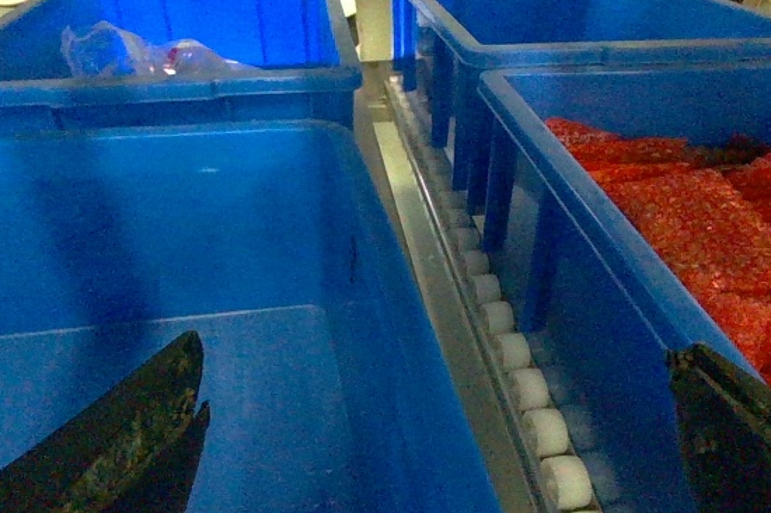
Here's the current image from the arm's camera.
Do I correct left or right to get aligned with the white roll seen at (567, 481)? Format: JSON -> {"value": "right"}
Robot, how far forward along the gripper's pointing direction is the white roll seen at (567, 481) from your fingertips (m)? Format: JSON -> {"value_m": 0.146}
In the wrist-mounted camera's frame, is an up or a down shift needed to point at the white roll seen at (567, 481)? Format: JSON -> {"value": "down"}
